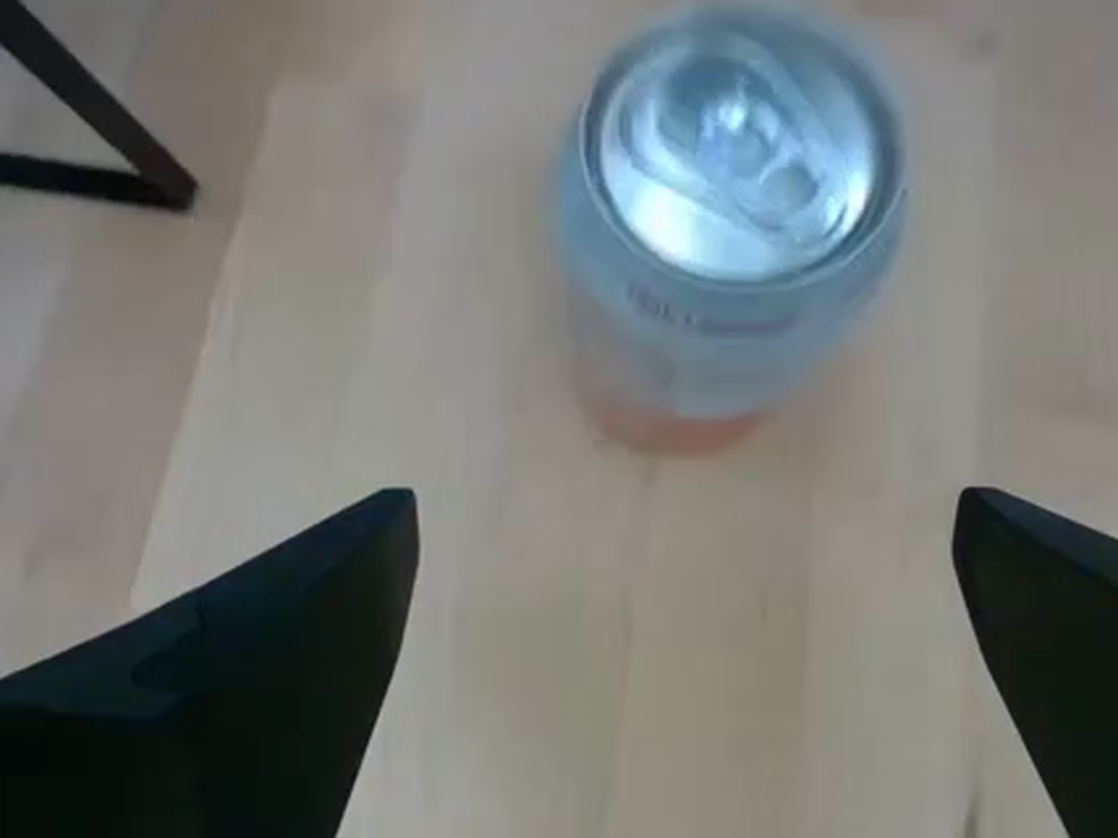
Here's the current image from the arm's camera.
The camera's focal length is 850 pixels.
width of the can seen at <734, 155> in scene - 2.3 inches
